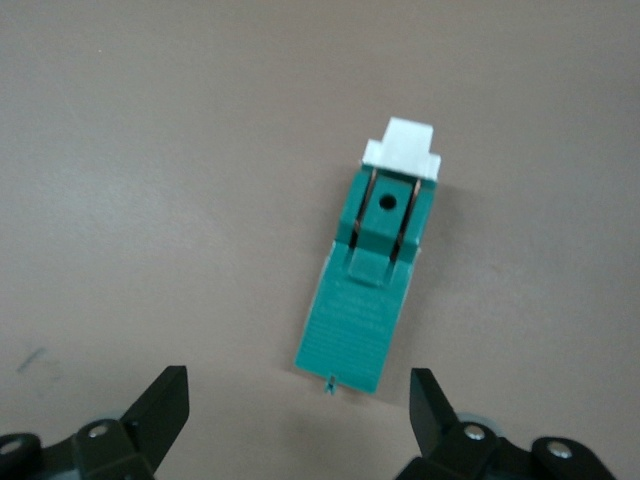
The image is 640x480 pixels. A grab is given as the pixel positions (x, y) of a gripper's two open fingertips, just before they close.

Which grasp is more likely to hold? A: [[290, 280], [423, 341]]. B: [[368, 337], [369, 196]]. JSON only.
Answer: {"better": "A", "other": "too_narrow"}

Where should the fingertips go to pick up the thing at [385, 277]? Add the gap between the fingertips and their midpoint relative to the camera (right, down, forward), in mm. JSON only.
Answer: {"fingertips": [[313, 246], [428, 283]], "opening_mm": 66, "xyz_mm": [26, 11, 213]}

